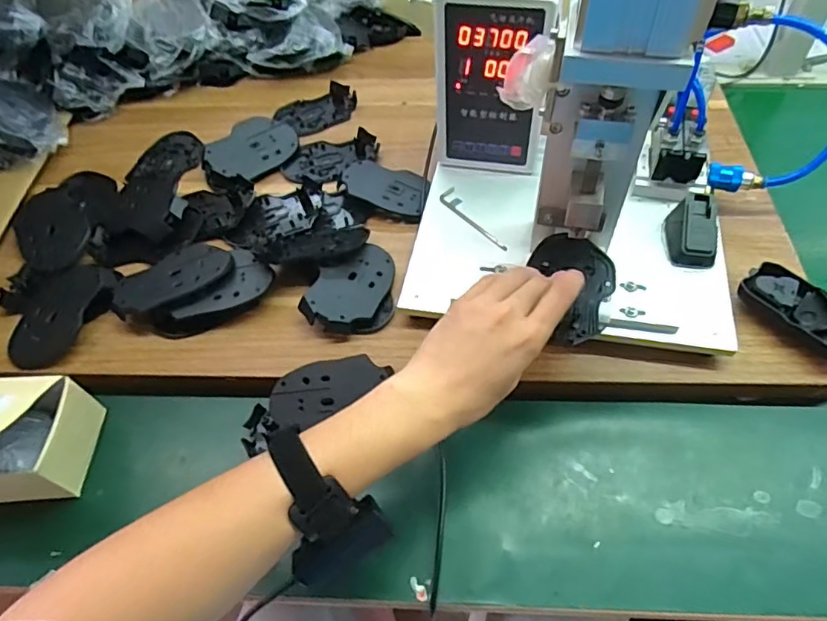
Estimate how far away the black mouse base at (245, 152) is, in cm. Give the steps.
Edge pixels: (208, 182), (293, 129)
True size ≈ 12.0 cm
Size in pixels = √((293 − 208)² + (182 − 129)²) = 100 px
Focal length ≈ 540 px
Depth = focal length × true size / size in pixels = 540 × 12.0 / 100 = 64.8 cm
